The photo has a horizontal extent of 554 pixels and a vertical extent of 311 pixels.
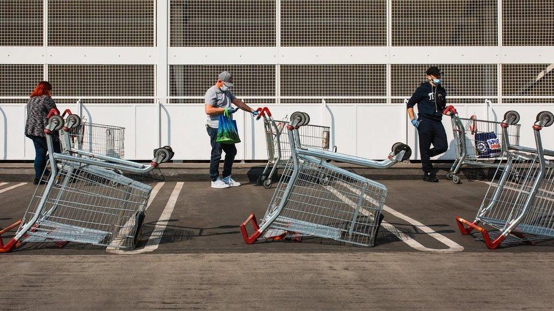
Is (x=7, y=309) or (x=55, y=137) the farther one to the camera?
(x=55, y=137)

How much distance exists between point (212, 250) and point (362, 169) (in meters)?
7.00

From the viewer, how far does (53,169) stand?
18.8 feet

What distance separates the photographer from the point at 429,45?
1527 cm

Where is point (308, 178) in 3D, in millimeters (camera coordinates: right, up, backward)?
(290, -214, -6109)

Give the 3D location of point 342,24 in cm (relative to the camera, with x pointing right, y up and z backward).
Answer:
(151, 301, -1528)

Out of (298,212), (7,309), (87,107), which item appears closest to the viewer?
(7,309)

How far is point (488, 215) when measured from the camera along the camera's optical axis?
6.98m

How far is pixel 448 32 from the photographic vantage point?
15305 millimetres

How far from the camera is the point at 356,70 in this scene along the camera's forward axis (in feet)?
50.3

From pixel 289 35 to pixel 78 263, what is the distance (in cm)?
1064

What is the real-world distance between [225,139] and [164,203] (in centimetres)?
163

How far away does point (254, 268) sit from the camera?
207 inches

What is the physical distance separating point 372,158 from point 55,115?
8.68 meters

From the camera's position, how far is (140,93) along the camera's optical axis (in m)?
15.2

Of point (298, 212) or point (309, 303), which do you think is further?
point (298, 212)

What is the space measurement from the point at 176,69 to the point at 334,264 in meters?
10.6

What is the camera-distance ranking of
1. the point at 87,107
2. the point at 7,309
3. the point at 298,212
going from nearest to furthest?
the point at 7,309 < the point at 298,212 < the point at 87,107

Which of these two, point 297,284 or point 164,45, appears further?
point 164,45

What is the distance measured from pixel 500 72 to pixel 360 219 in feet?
34.1

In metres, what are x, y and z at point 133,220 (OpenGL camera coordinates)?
(-1.34, -0.61, -6.21)

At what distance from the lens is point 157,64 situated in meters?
15.0

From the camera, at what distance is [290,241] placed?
6.38m
